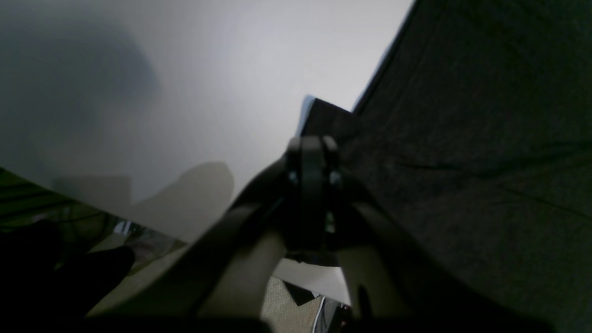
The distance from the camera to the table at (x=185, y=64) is 8.4 inches.
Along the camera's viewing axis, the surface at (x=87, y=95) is 8.4 inches out.
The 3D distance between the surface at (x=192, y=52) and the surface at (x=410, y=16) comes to 7.0 inches.
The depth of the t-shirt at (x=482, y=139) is 8.9 inches.
